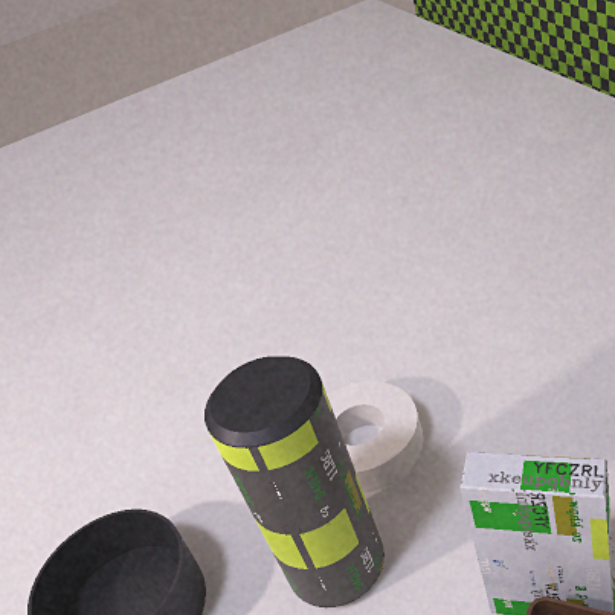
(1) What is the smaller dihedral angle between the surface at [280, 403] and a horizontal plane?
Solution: 0°
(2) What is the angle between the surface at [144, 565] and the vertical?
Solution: 90°
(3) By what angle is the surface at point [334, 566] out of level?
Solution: 90°
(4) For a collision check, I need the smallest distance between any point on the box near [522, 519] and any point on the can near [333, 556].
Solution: 0.06m
